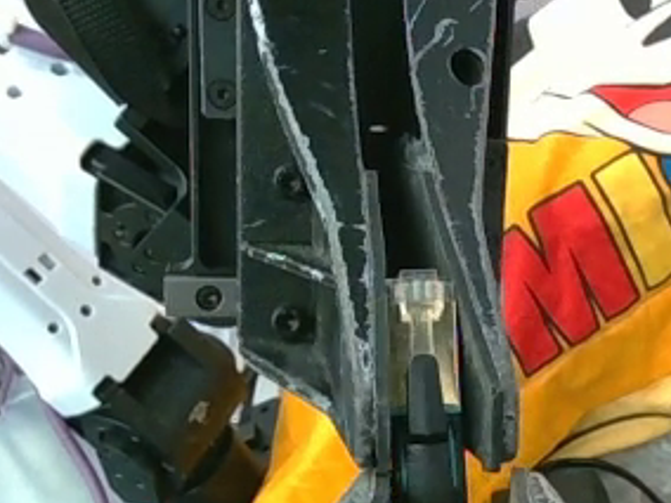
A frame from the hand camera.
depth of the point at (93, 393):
48 cm.
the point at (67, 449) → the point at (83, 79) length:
43 cm.
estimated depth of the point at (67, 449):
71 cm.
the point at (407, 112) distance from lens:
18 cm.
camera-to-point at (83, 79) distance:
35 cm.
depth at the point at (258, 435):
61 cm.
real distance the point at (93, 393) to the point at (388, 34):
34 cm.
